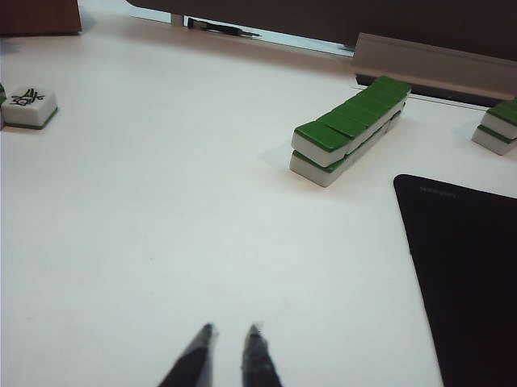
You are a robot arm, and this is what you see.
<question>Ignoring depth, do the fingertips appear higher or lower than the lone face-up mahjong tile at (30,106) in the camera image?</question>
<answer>lower</answer>
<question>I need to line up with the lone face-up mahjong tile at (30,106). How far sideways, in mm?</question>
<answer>left 211 millimeters</answer>
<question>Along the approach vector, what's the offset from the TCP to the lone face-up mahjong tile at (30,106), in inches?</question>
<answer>10.7 inches</answer>
